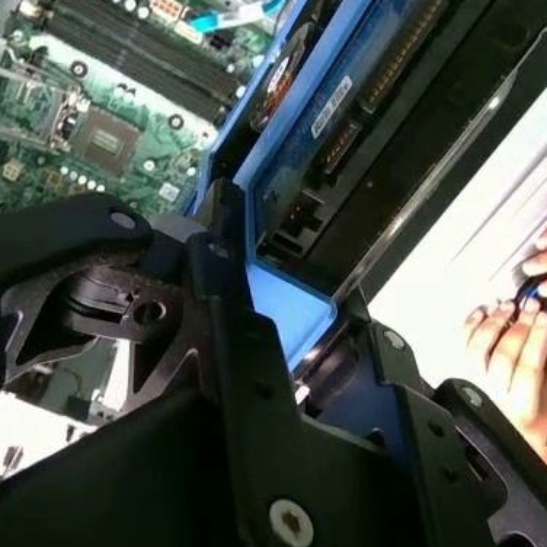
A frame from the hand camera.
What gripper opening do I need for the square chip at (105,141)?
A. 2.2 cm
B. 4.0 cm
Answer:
B
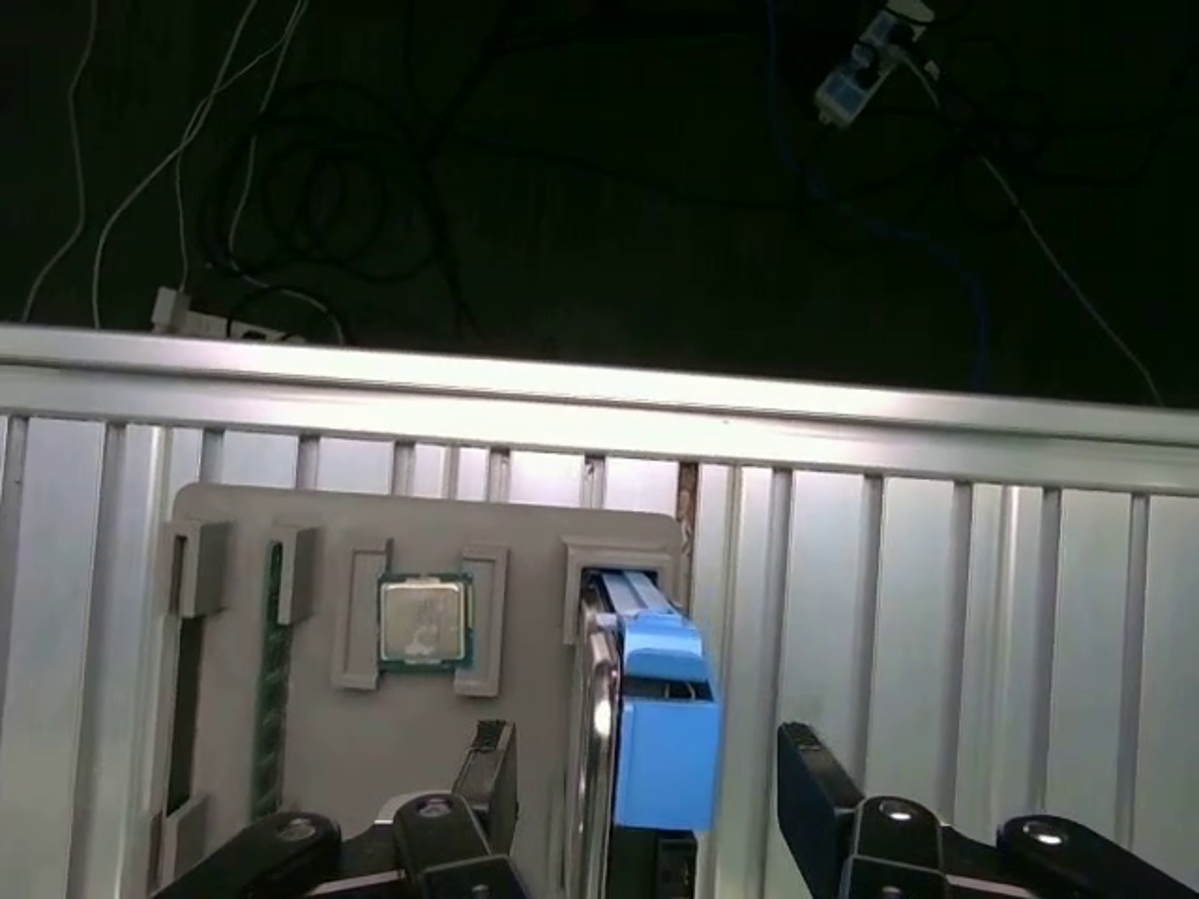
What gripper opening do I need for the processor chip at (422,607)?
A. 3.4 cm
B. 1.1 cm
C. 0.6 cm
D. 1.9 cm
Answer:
A
